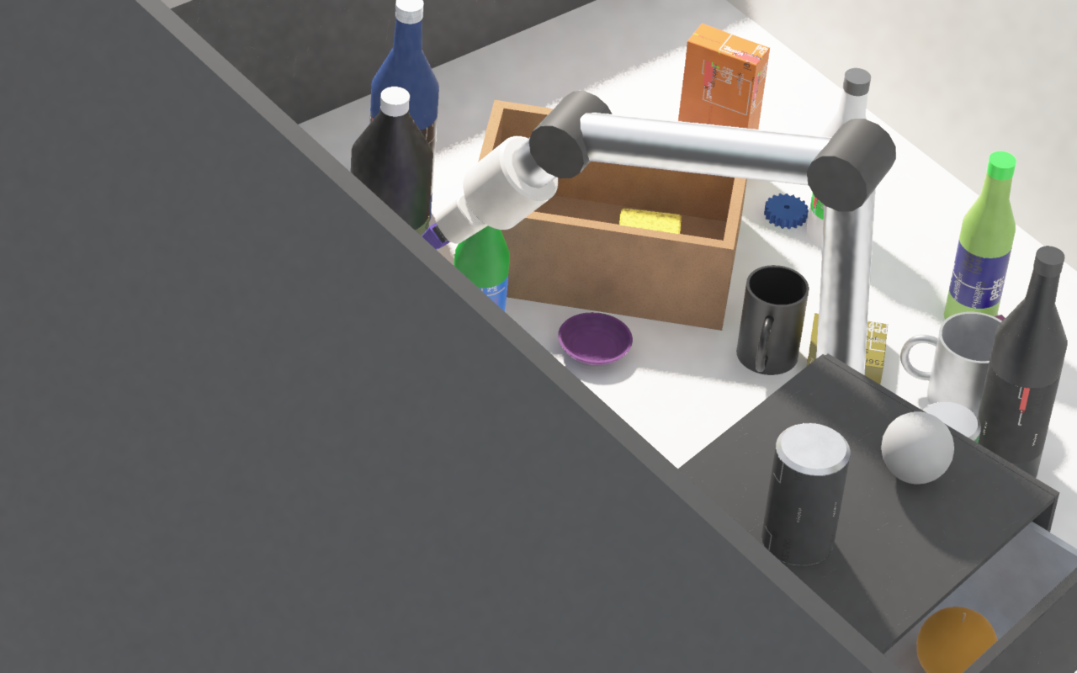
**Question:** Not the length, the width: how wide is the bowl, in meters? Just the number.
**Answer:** 0.08

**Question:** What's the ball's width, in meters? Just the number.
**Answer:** 0.07

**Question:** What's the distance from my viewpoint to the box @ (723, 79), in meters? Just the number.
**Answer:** 3.87

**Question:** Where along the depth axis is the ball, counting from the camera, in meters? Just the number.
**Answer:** 3.06

